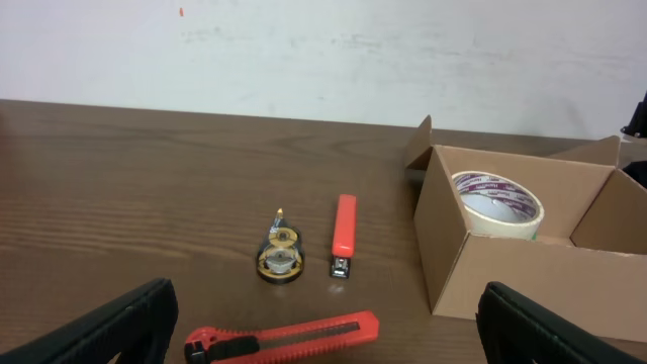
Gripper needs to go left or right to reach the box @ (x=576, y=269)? From what I can see, right.
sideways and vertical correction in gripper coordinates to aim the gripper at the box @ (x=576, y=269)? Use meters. The gripper should go 0.182 m to the right and 0.088 m down.
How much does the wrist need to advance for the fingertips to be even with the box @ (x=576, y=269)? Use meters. Approximately 0.114 m.
